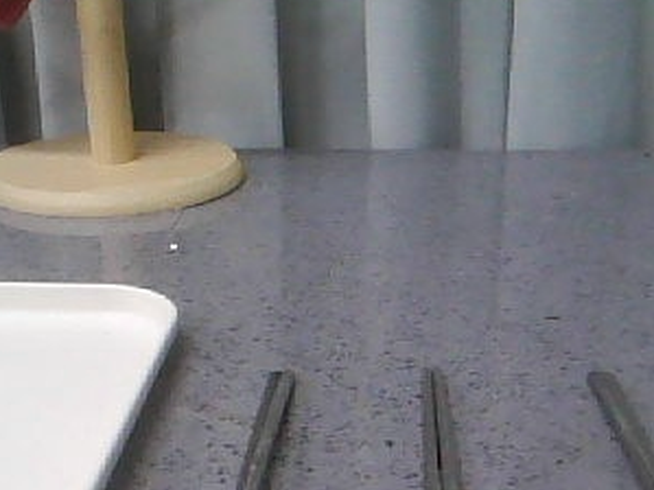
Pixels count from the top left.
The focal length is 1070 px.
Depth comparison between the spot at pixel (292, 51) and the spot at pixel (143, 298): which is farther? spot at pixel (292, 51)
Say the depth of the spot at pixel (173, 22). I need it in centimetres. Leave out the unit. 69.0
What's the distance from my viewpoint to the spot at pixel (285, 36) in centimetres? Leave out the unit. 69.6
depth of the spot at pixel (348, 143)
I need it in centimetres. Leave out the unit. 71.5
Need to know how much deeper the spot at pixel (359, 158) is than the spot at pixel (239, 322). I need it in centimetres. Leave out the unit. 25.6
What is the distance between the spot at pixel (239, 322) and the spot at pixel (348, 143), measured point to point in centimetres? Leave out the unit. 30.6
